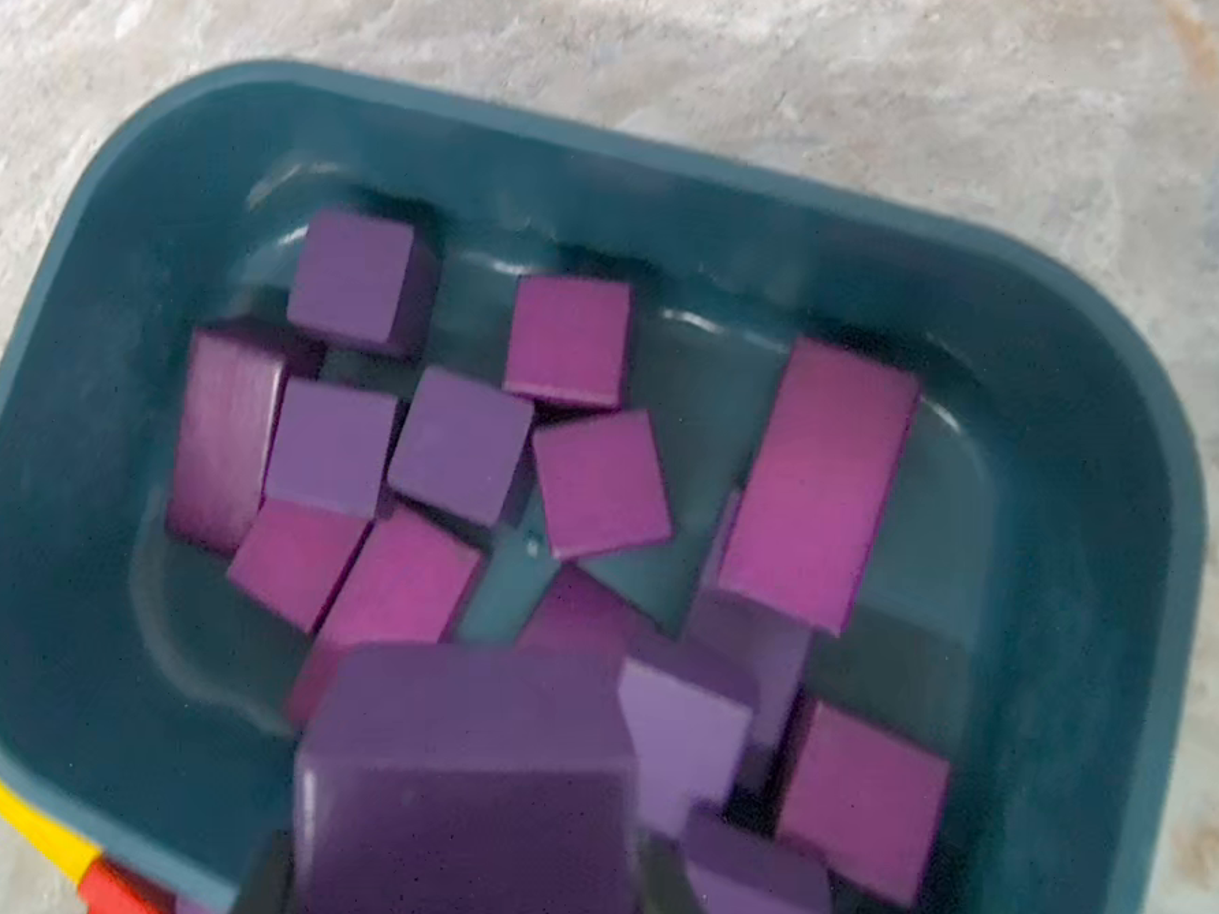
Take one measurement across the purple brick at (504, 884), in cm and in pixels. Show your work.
Actual size ≈ 2.9 cm
Edge pixels: (295, 884), (633, 884)
Apparent size = 633 − 295 = 338 px
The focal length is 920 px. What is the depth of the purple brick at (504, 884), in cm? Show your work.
Distance = focal length × actual size / apparent size = 920 × 2.9 / 338 = 7.9 cm
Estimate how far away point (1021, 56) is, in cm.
24.2
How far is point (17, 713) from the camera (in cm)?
20.4
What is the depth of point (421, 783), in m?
0.079
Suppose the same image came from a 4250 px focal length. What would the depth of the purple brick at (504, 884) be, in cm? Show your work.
Distance = focal length × actual size / apparent size = 4250 × 2.9 / 338 = 36.5 cm
